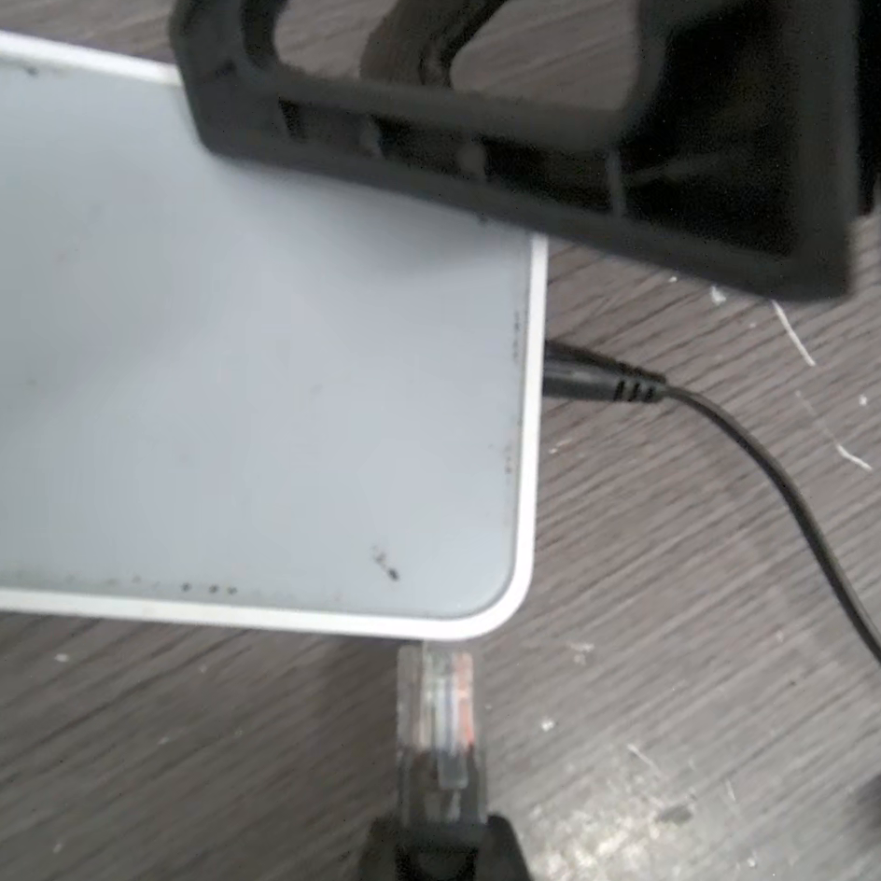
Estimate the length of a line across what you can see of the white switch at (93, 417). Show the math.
Physical span ≈ 7.4 cm
Opposite edges: (80, 615), (119, 55)
Span in the image = √((119 - 80)² + (615 - 55)²) = 561 px
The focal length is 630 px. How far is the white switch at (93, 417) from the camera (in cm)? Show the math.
Depth = focal length · physical span / span in the image = 630 · 7.4 / 561 = 8.3 cm
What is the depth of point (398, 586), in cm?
8.6
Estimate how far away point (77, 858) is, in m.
0.09
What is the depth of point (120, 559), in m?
0.08
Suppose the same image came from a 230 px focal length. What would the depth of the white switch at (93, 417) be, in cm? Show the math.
Depth = focal length · physical span / span in the image = 230 · 7.4 / 561 = 3.0 cm
